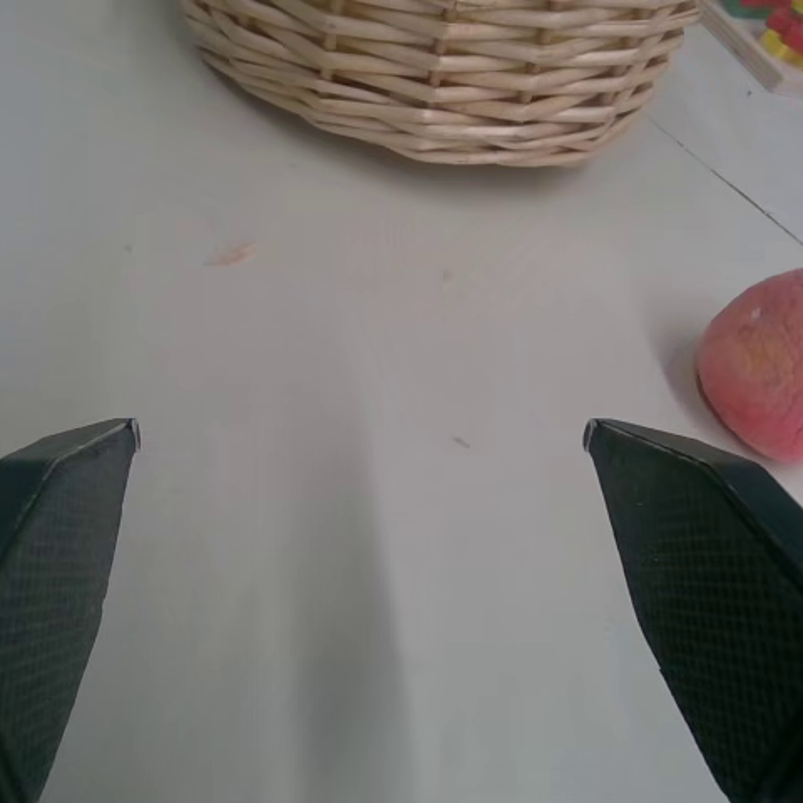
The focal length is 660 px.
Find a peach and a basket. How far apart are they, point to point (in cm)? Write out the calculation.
Peach: at (792, 358), depth ≈ 18.9 cm
Basket: at (445, 76), depth ≈ 20.5 cm
Gap in the image plane ≈ 13.2 cm
Depth gap = 20.5 - 18.9 = 1.6 cm
Straight-line distance = √(gap in the image plane² + depth gap²) = √(13.2² + 1.6²) = 13.3 cm
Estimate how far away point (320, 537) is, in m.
0.161
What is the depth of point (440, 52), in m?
0.200
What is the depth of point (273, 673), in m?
0.139
